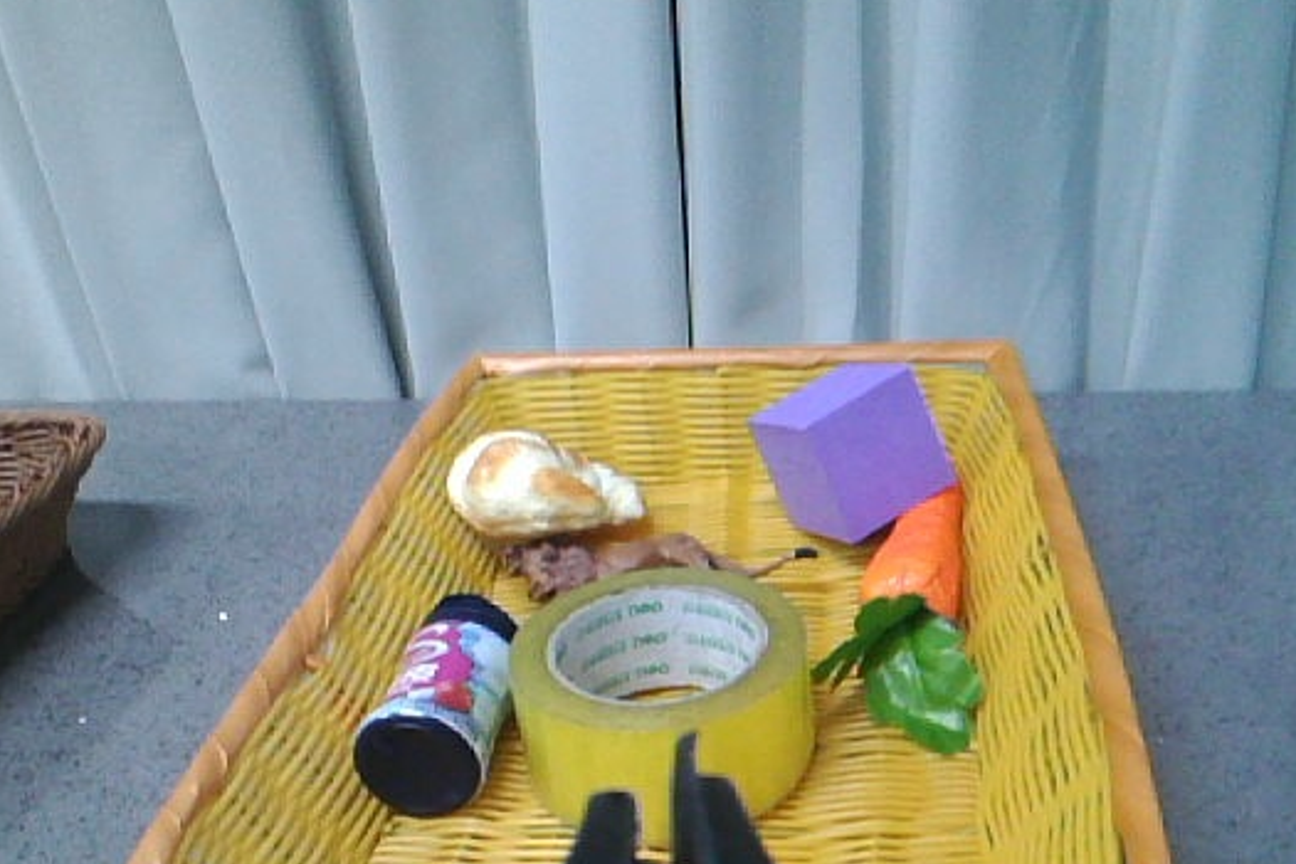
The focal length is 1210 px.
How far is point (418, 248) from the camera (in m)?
0.76
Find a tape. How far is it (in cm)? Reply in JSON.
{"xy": [640, 660], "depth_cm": 49.4}
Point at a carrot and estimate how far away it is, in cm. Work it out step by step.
Position in the image: (914, 561)
Edges: (882, 544), (960, 552)
Size in pixels = sqrt((960 - 882)^2 + (552 - 544)^2) = 78 px
Actual size ≈ 3.3 cm
Depth = focal length * actual size / size in pixels = 1210 * 3.3 / 78 = 51.2 cm
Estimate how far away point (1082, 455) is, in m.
0.67
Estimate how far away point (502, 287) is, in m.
0.77
